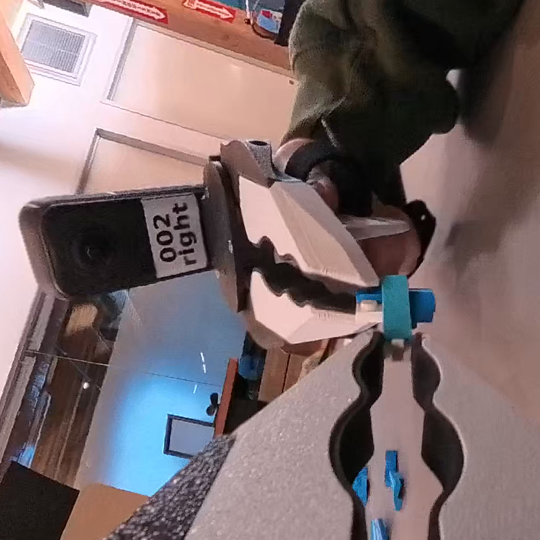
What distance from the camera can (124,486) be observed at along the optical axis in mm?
3895

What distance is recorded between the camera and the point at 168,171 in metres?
4.991

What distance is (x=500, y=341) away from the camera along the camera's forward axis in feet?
0.595

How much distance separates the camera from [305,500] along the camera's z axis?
0.077 meters

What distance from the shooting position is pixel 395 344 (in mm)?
139

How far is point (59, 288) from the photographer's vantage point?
265 mm

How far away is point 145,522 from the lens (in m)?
0.078

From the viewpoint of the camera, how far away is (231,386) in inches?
74.61
